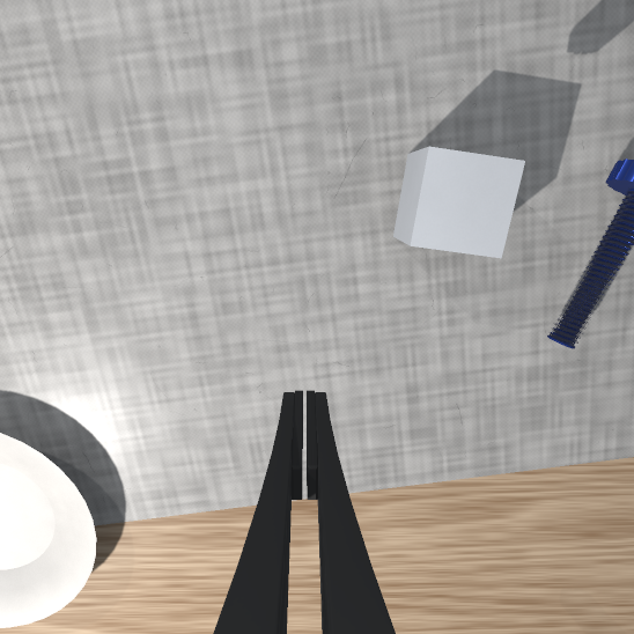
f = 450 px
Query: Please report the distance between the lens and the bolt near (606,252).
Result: That's 9.4 inches.
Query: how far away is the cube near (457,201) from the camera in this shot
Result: It's roughly 8.3 inches from the lens.
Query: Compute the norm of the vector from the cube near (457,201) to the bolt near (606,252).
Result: Approximately 3.7 inches.
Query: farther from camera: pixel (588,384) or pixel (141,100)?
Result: Pixel (588,384), I'd say.
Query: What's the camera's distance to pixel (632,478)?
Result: 12.0 inches.
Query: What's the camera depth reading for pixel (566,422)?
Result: Maybe 11.5 inches.
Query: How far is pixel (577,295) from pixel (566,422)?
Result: approx 3.6 inches
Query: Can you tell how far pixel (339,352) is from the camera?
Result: I'd say 10.9 inches.
